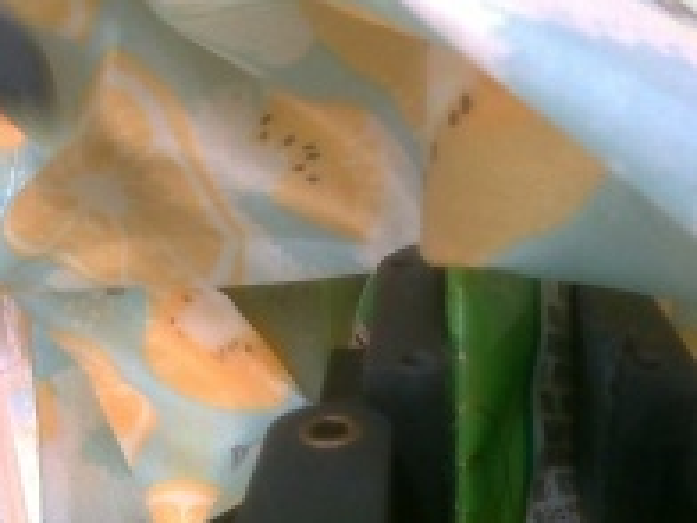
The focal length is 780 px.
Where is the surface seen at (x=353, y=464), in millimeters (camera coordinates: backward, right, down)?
(-65, 1, 17)

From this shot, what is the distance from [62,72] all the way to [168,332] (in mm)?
68

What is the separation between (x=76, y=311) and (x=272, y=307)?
1.91 inches

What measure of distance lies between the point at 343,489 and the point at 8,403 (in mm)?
208

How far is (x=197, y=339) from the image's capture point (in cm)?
16.8

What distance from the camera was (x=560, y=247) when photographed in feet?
0.260

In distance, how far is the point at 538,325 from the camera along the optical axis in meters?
0.083

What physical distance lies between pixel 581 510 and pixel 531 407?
13mm

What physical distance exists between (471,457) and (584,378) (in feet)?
0.049

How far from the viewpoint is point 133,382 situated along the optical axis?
17.5 cm

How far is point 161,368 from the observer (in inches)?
6.73

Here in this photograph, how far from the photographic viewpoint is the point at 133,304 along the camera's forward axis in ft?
0.573

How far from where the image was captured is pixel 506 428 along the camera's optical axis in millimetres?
79

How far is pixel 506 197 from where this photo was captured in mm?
79

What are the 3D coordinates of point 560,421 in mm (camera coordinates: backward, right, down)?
(-83, 23, 18)

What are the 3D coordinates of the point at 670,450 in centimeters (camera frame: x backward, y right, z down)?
(-7.2, 3.1, 1.8)

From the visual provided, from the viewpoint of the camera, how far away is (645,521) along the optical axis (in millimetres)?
74

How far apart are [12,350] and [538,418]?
8.20 inches
